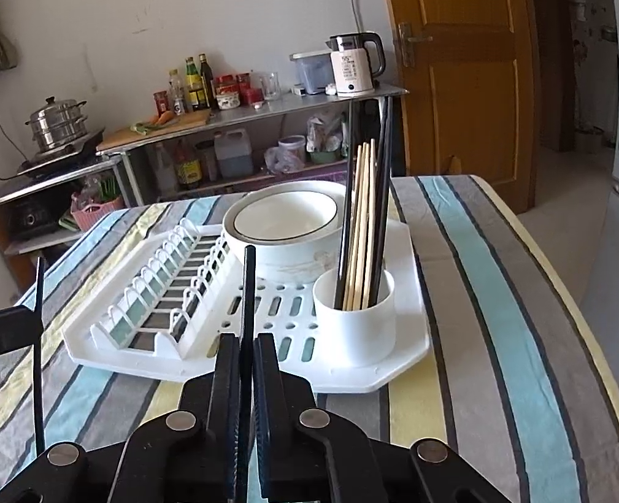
the white drying rack at (404, 360) depth estimate (meters): 0.30
the white cup at (355, 324) depth estimate (meters): 0.28
the surface at (242, 102) depth estimate (meters): 1.57
the surface at (196, 370) depth estimate (meters): 0.32
the surface at (280, 36) depth estimate (meters): 1.55
the surface at (532, 105) depth estimate (meters): 1.56
the white drying rack at (404, 360) → the surface at (169, 218) length (meters): 0.50
the surface at (169, 218) range from camera (meters): 0.64
